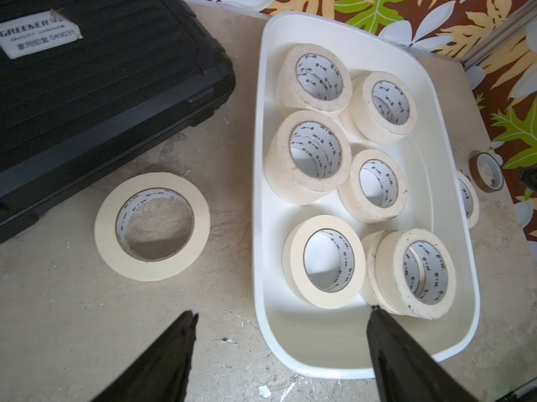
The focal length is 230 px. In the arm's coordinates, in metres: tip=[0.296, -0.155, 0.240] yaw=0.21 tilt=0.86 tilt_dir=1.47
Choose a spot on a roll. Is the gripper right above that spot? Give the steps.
Roll: pixel (308, 152)
Going straight down, the gripper lands at: (229, 294)
Error right in the picture ≈ 0.116 m
Error up in the picture ≈ 0.209 m
Picture right, in the arm's axes = (cos(yaw), sin(yaw)) = (cos(0.21), sin(0.21)) = (0.978, 0.208)
Picture up, in the arm's axes = (-sin(yaw), cos(yaw)) = (-0.208, 0.978)
Move = error right × picture right + error up × picture up = 0.116 × (0.978, 0.208) + 0.209 × (-0.208, 0.978) = (0.070, 0.229) m
Goal = tip + move = (0.296, -0.155) + (0.070, 0.229) = (0.366, 0.074) m
Length of the move = √(0.070² + 0.229²) = 0.239 m
Lined up (within 0.02 m)? 0.239 ≥ 0.02, so no
